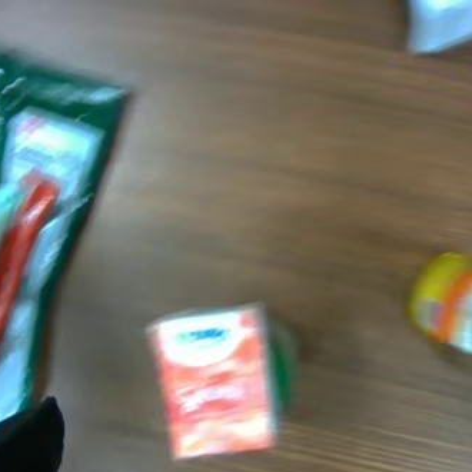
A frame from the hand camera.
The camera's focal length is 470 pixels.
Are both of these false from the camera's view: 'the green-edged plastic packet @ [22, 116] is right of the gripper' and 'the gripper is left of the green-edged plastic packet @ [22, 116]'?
Yes
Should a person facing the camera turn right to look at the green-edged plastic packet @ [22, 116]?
Yes
